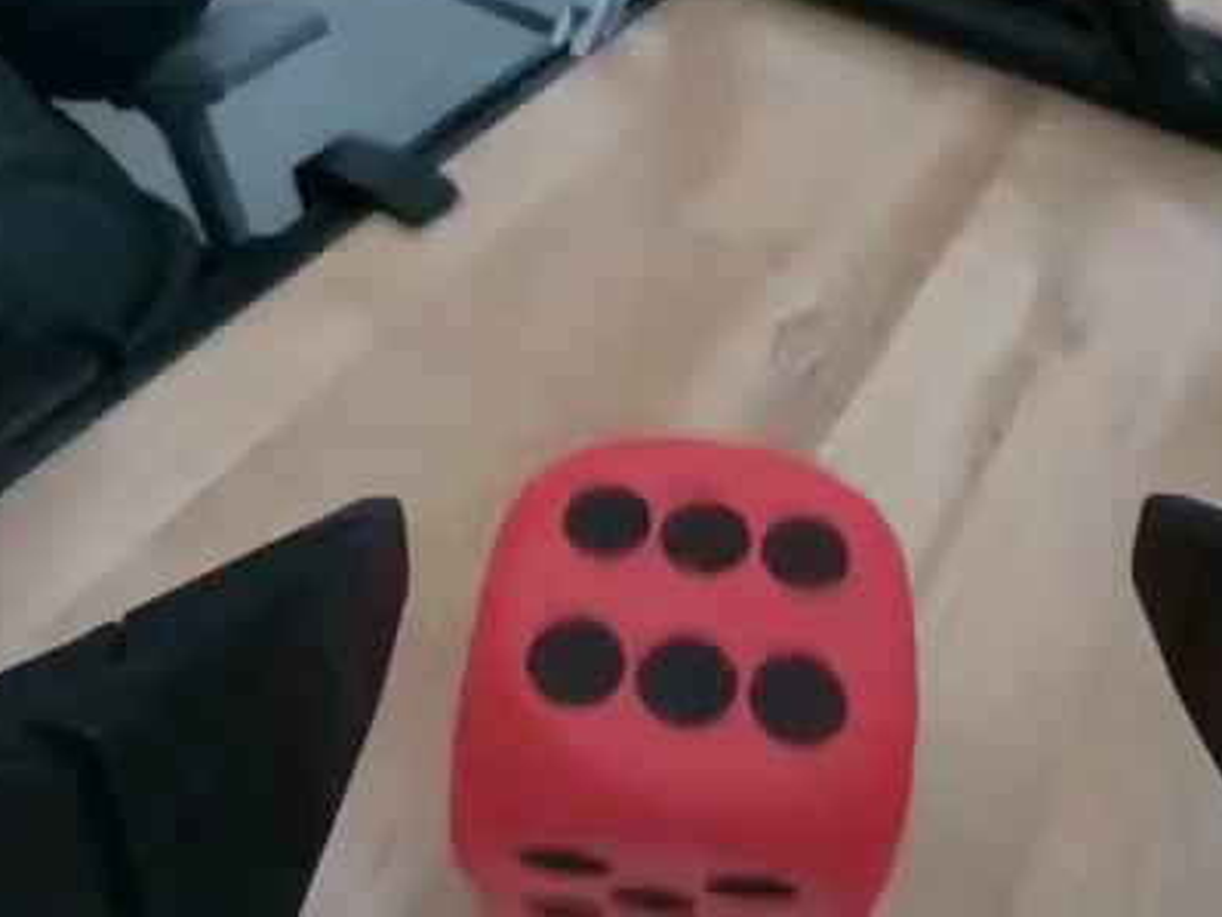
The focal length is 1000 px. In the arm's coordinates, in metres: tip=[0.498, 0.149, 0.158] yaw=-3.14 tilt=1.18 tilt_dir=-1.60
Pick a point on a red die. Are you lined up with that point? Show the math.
Red die: pixel (684, 721)
Where the gripper would land if it went straight down: (702, 806)
Error right in the image: about -0.003 m
Error up in the image: about 0.013 m
Image right, in the arm's axes = (cos(yaw), sin(yaw)) = (cos(-3.14), sin(-3.14)) = (-1.000, -0.002)
Image up, in the arm's axes = (-sin(yaw), cos(yaw)) = (0.002, -1.000)
Move = error right * image right + error up * image up = -0.003 * (-1.000, -0.002) + 0.013 * (0.002, -1.000) = (0.003, -0.013) m
Goal = tip + move = (0.498, 0.149) + (0.003, -0.013) = (0.501, 0.136) m
Length of the move = sqrt(0.003^2 + (-0.013)^2) = 0.013 m
Lined up (within 0.02 m)? 0.013 < 0.02, so yes
